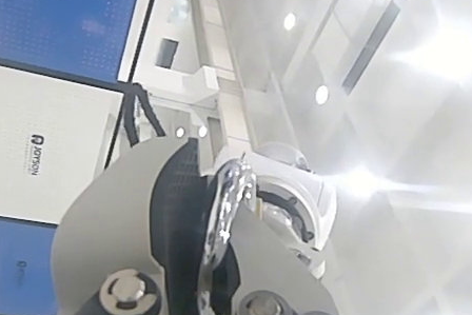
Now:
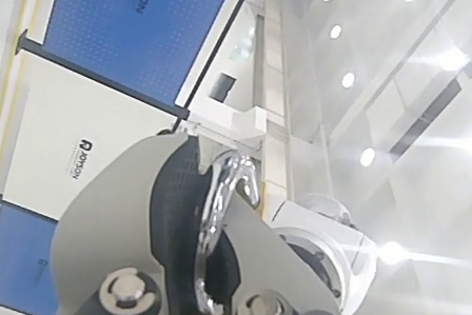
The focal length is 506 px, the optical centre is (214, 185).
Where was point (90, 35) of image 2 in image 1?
[16, 27]
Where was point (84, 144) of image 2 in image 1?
[36, 139]
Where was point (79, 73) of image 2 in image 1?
[14, 67]
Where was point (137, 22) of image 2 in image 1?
[63, 4]
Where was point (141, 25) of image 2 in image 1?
[68, 6]
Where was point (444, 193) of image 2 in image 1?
[400, 115]
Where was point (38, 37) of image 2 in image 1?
out of view
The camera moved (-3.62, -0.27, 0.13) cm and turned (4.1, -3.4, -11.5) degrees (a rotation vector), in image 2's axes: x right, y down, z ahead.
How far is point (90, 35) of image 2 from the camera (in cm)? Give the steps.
In image 1: (16, 27)
Lens distortion: small
With the camera's turn undone = (16, 27) rotated by (-4.1, 3.4, 11.5) degrees = (84, 37)
Parallax in x = 84 - 90 = -6 px, too small to triangulate
Depth by eye ≈ 318.7 cm
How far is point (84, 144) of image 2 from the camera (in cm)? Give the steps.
In image 1: (36, 139)
Lens distortion: small
With the camera's turn undone = (36, 139) rotated by (-4.1, 3.4, 11.5) degrees = (79, 145)
Parallax in x = 79 - 84 = -5 px, too small to triangulate
Depth by eye ≈ 376.5 cm
